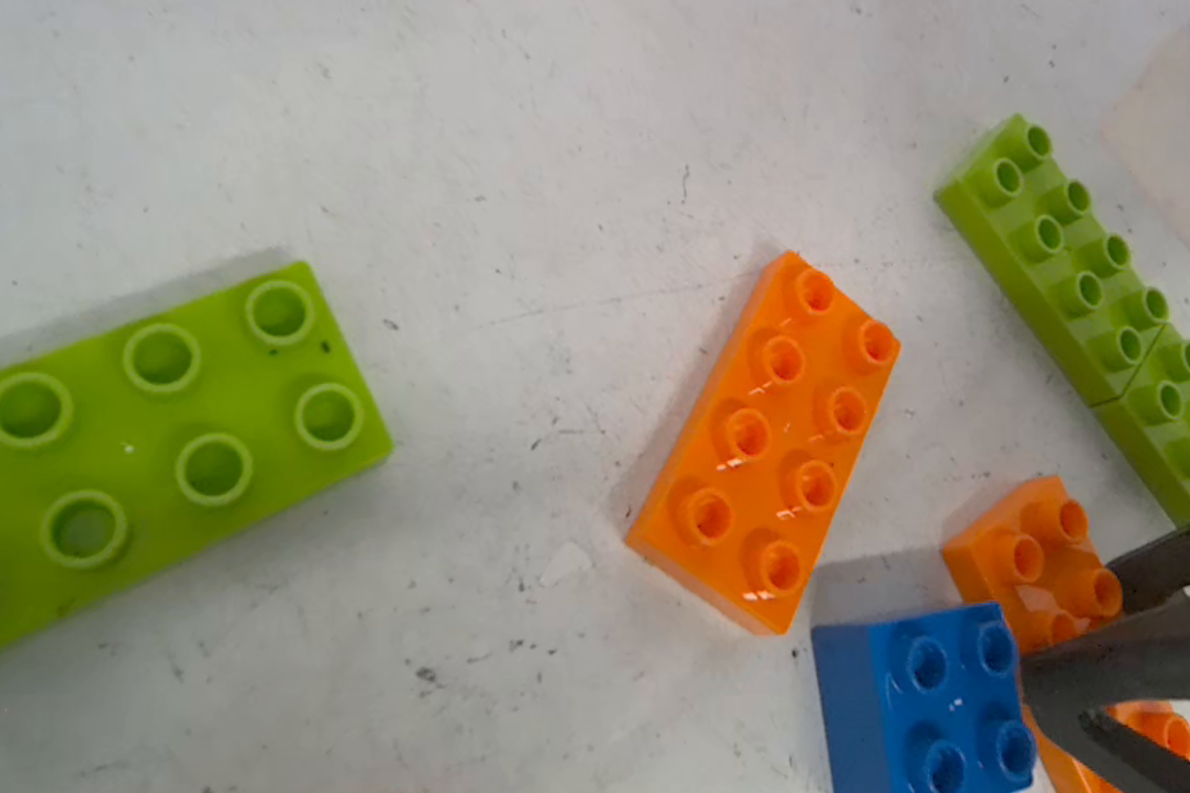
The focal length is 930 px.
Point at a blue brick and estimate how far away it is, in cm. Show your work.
Position in the image: (928, 741)
Endpoints: (826, 732), (1020, 704)
Size in pixels = √((1020 - 826)² + (732 - 704)²) = 196 px
Real size ≈ 3.6 cm
Depth = focal length · real size / size in pixels = 930 · 3.6 / 196 = 17.1 cm
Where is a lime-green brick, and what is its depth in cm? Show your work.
Position in the image: (22, 492)
Endpoints: (44, 356), (149, 576)
Size in pixels = √((149 - 44)² + (576 - 356)²) = 244 px
Real size ≈ 3.1 cm
Depth = focal length · real size / size in pixels = 930 · 3.1 / 244 = 11.8 cm
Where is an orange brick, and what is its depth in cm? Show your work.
Position in the image: (734, 521)
Endpoints: (701, 595), (852, 303)
Size in pixels = √((852 - 701)² + (595 - 303)²) = 329 px
Real size ≈ 6.4 cm
Depth = focal length · real size / size in pixels = 930 · 6.4 / 329 = 18.1 cm
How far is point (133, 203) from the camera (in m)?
0.142
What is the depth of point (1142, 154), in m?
0.132
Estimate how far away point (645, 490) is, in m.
0.169
